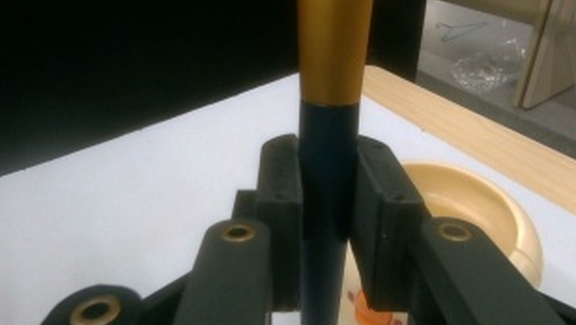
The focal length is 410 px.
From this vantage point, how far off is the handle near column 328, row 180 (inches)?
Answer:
3.5 inches.
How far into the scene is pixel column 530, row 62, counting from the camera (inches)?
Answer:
56.9 inches.
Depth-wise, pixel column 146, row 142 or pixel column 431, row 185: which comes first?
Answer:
Pixel column 431, row 185.
